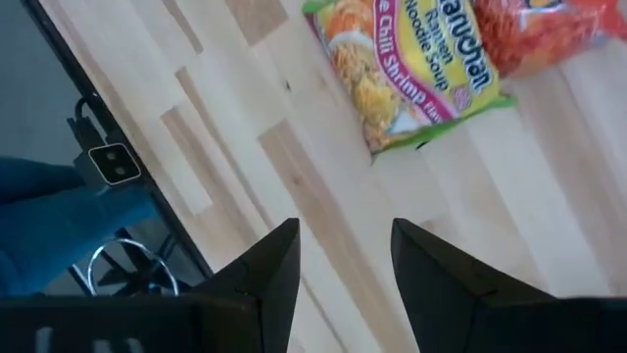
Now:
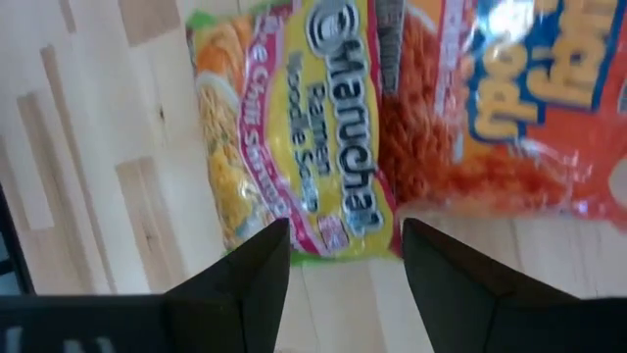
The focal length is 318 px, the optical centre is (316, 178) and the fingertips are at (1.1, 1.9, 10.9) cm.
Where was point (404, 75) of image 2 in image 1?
out of view
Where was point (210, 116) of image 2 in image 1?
[351, 60]
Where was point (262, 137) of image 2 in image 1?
[398, 57]
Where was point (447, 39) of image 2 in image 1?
out of view
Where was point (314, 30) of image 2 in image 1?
out of view
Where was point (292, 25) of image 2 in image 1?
out of view
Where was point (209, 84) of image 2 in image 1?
[345, 40]
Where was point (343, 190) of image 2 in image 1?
[464, 65]
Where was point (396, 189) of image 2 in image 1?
[492, 58]
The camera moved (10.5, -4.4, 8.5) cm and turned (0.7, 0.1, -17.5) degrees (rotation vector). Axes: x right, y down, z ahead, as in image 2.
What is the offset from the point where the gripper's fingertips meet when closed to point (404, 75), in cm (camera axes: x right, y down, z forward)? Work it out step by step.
Same point in image 1: out of view, so can't triangulate
Estimated depth ≈ 12.9 cm
Right of the camera = (x − centre x) × depth / focal length = (404 − 316) × 12.9 / 318 = 3.6 cm
Down from the camera = (y − centre y) × depth / focal length = (75 − 178) × 12.9 / 318 = -4.2 cm
From the fingertips = (right, down, depth) − fingertips = (3.6, -4.2, 12.9) − (1.1, 1.9, 10.9) = (2.5, -6.1, 2.0) cm
If I closed now, would that point be between the fingertips? no
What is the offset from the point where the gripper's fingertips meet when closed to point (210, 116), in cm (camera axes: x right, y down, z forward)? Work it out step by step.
Same point in image 1: (351, 60)
Lens distortion: small
Corrected for the turn = (351, 60) rotated by (-0.7, -0.1, 17.5) degrees = (383, 80)
Parallax in x = 383 − 210 = 173 px
Pixels from centre = 383 − 316 = 67 px
Depth = (focal length × move right − pixels from centre × move ahead) / parallax = (318 × 10.5 − 67 × 8.5) / 173 = (3339 − 569.5) / 173 = 2769.5 / 173 = 16.0 cm
Right of the camera = (x − centre x) × depth / focal length = (210 − 316) × 16.0 / 318 = -5.3 cm
Down from the camera = (y − centre y) × depth / focal length = (116 − 178) × 16.0 / 318 = -3.1 cm
From the fingertips = (right, down, depth) − fingertips = (-5.3, -3.1, 16.0) − (1.1, 1.9, 10.9) = (-6.4, -5.0, 5.1) cm
If I closed now, would that point be between the fingertips? no
